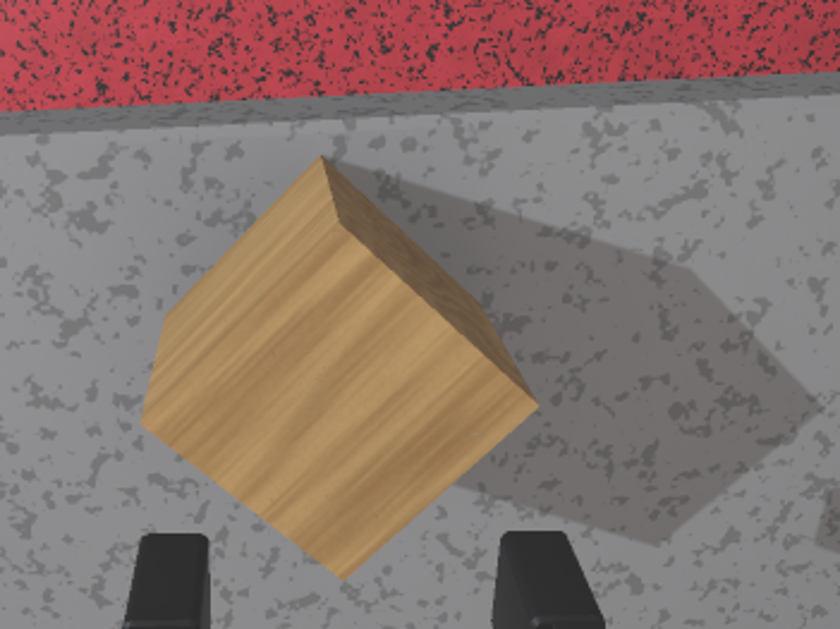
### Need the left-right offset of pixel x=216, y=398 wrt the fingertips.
0.7 inches left.

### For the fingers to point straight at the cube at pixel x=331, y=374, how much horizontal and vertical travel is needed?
0.0 inches left / 0.3 inches up.

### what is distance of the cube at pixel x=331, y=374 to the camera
5.8 inches.

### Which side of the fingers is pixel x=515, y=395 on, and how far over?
1.1 inches right.

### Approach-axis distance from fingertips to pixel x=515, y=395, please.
1.4 inches.

